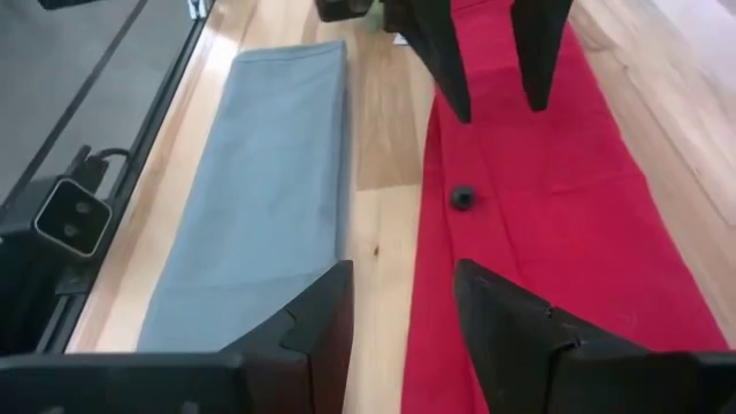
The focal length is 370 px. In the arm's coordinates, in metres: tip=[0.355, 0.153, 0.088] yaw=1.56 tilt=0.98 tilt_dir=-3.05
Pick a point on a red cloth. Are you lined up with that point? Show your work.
Red cloth: pixel (560, 228)
Where the gripper would land if lowered vertically: (420, 356)
Gap right in the image ≈ 0.085 m
Gap up in the image ≈ 0.066 m
Image right, in the arm's axes = (cos(yaw), sin(yaw)) = (cos(1.56), sin(1.56)) = (0.011, 1.000)
Image up, in the arm's axes = (-sin(yaw), cos(yaw)) = (-1.000, 0.011)
Move = gap right × image right + gap up × image up = 0.085 × (0.011, 1.000) + 0.066 × (-1.000, 0.011) = (-0.065, 0.086) m
Target = tip + move = (0.355, 0.153) + (-0.065, 0.086) = (0.290, 0.239) m
Distance to move = √((-0.065)² + 0.086²) = 0.108 m
Lined up (within 0.02 m)? 0.108 ≥ 0.02, so no
